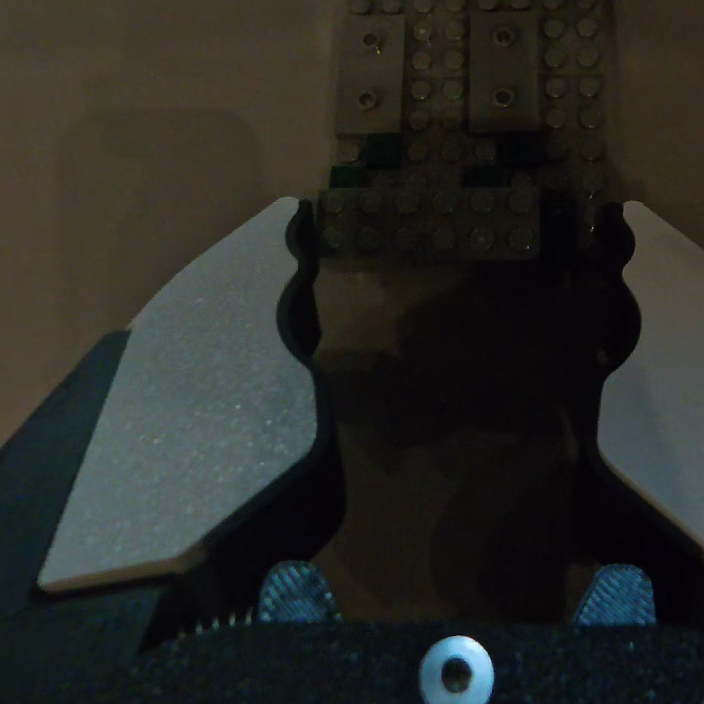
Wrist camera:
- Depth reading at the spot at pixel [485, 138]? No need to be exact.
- ~14 cm
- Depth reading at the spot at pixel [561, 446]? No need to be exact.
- ~14 cm
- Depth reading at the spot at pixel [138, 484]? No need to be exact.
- ~8 cm
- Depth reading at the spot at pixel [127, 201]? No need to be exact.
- ~17 cm
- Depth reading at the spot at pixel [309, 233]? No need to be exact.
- ~12 cm
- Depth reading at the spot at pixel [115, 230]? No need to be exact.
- ~17 cm
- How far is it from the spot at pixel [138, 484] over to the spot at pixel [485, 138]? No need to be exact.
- ~10 cm
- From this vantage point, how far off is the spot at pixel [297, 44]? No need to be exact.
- ~16 cm
